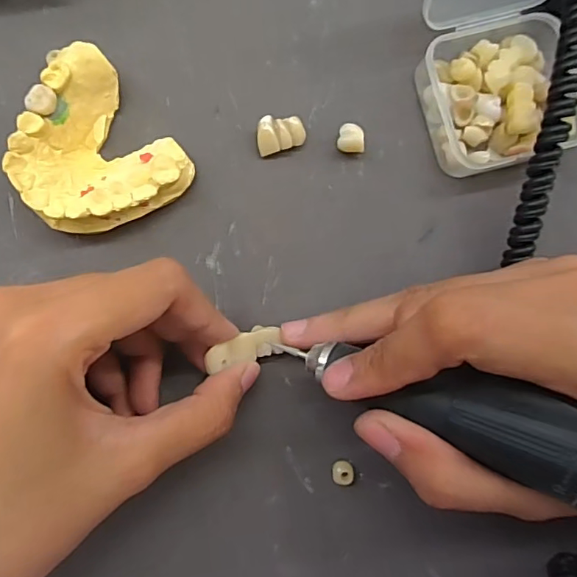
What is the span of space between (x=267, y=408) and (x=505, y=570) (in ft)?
0.349

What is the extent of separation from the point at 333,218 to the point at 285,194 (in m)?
0.022

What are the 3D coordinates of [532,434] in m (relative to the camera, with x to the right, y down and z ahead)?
(0.061, 0.038, 0.145)

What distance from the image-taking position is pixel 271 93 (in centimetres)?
21.2

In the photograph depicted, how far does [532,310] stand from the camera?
0.461 ft

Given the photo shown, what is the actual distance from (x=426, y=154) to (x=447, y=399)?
111 millimetres

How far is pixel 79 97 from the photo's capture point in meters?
0.186

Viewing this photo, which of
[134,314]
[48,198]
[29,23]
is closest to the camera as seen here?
[134,314]

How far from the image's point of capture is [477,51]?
8.57 inches

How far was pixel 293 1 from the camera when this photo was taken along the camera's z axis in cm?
21.8

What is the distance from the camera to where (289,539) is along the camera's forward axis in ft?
0.658

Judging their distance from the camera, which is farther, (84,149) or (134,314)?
(84,149)

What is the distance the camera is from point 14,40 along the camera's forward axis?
0.196m

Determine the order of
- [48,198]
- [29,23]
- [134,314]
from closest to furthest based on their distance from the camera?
[134,314] < [48,198] < [29,23]

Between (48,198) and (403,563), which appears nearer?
(48,198)

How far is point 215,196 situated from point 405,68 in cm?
9.8

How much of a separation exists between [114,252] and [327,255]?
0.286ft

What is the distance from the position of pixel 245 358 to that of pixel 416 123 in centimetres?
12.3

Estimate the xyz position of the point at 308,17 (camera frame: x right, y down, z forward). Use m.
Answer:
(0.007, -0.117, 0.219)

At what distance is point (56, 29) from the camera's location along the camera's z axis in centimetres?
20.0

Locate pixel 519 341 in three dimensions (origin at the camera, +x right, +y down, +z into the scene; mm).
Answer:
(54, 12, 134)

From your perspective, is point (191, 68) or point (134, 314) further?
point (191, 68)

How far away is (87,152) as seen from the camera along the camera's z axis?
0.644ft
